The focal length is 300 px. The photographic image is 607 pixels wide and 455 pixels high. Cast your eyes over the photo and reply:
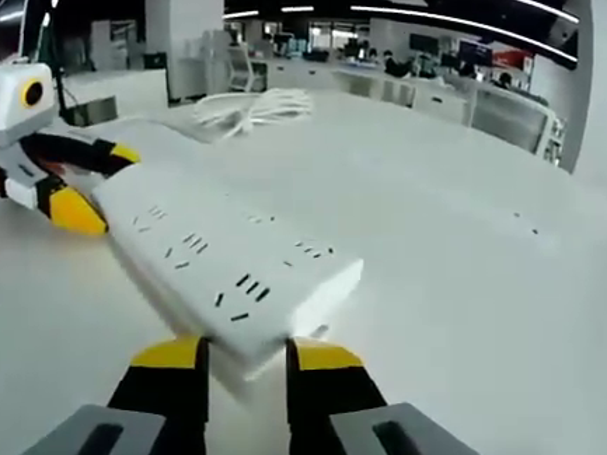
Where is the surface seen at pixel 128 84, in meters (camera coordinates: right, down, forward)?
(-1.127, -0.959, 1.551)

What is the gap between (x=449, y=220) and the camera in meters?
0.272

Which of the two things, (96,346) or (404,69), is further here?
(404,69)

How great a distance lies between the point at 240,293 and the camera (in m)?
0.137

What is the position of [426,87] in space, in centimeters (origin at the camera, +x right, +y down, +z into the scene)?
(106.0, -110.5, 209.5)

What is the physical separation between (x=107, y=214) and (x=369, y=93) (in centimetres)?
287.4

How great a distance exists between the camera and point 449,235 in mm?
248

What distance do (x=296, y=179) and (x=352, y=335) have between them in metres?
0.193

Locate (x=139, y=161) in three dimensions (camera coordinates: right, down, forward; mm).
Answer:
(-152, -62, 242)

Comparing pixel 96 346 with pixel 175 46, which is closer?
pixel 96 346

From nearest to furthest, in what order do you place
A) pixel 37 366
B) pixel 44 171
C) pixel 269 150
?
pixel 37 366 → pixel 44 171 → pixel 269 150

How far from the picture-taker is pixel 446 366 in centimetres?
13.8

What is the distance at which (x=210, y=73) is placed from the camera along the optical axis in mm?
3334

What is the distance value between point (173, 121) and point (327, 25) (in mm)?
5566

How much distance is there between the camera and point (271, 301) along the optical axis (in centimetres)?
13.3

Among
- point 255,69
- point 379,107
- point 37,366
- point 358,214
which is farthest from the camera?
point 255,69

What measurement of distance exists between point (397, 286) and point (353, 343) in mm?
58

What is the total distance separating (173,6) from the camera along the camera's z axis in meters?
3.130

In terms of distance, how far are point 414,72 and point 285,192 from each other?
318.1 cm

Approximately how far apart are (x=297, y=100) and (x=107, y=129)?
1.196 ft

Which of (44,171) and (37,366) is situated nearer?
(37,366)

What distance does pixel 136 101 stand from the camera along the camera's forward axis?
1647 millimetres

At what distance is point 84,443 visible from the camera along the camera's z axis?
0.038 meters
